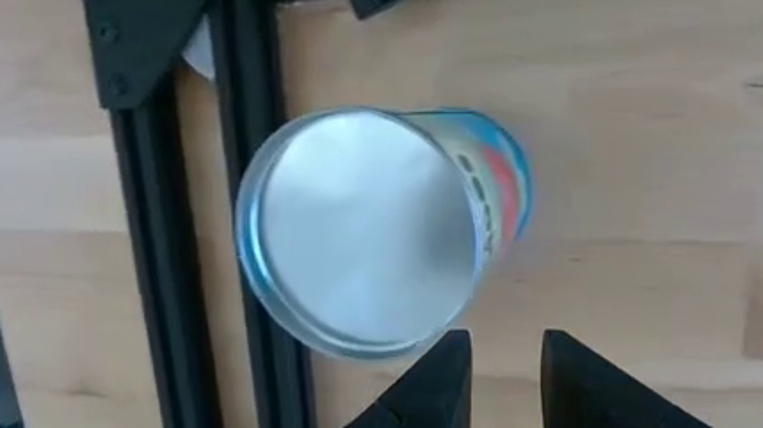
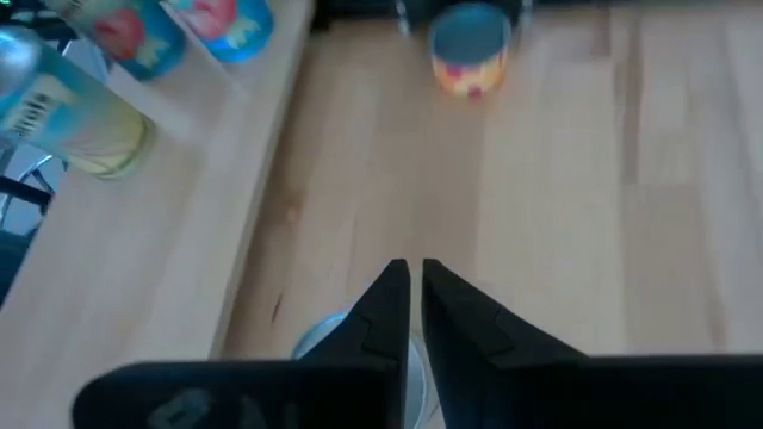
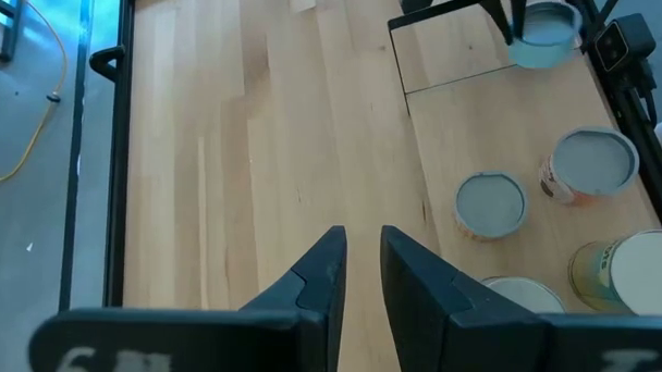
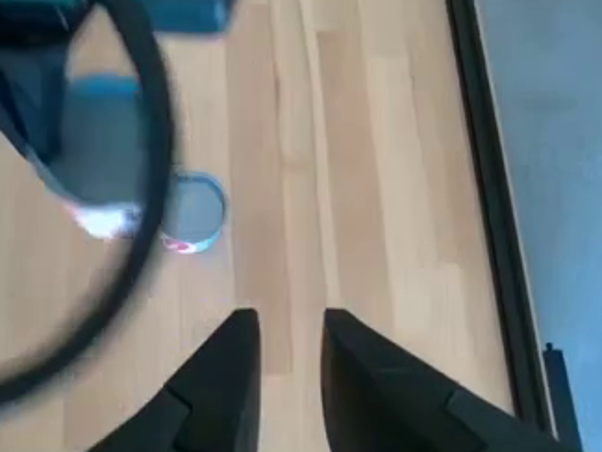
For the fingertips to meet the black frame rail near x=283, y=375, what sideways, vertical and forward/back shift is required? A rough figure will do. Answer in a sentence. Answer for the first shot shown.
Seen from the gripper's frame, the fingertips reach the black frame rail near x=283, y=375 by moving 0.09 m left, 0.09 m down and 0.14 m forward.
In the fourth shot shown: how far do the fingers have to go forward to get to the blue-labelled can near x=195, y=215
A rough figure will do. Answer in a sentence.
The approach depth from the fingertips to the blue-labelled can near x=195, y=215 is about 0.39 m.
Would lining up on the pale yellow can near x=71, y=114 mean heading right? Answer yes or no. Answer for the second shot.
No
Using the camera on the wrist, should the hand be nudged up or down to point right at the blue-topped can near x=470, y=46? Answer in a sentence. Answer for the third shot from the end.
For the jaws to point directly at the blue-topped can near x=470, y=46, the camera frame direction is up.
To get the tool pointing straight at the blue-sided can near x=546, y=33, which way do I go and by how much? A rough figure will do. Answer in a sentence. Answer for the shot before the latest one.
Aligning the claw with the blue-sided can near x=546, y=33 in the gripper's frame takes 0.21 m right and 0.07 m up.
